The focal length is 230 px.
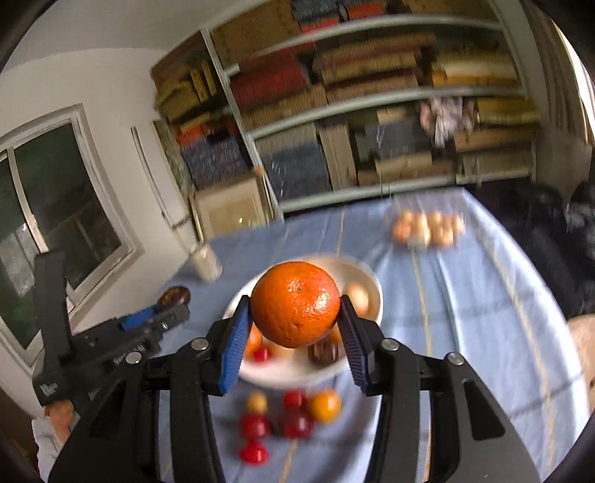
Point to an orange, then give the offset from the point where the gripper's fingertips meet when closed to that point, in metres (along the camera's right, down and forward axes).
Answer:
[295, 303], offset (-0.001, -0.009, -0.026)

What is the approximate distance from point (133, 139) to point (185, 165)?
0.498m

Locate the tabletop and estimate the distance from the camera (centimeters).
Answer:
(465, 297), 26.1 centimeters

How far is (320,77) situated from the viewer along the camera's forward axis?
3.344 feet

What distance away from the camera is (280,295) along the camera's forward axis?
0.105 meters

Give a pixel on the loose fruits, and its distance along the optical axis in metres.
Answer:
(290, 416), 0.189 metres

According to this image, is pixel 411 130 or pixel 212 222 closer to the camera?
pixel 411 130

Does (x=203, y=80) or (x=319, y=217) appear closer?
(x=319, y=217)

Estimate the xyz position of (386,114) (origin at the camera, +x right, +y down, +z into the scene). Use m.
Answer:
(0.526, -0.733, 1.064)

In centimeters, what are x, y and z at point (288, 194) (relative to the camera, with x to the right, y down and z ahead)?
(-3.4, -32.9, 147.7)

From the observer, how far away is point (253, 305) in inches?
4.32

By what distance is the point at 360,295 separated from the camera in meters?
0.298

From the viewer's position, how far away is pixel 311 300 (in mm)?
104

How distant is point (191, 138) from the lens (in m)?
1.478

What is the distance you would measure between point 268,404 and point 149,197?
1.554m

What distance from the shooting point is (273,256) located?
0.557 meters

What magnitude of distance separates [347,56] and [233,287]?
1261mm

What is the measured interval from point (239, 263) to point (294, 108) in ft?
3.249

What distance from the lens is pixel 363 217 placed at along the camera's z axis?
56.5 centimetres

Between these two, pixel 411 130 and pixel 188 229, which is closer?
pixel 411 130
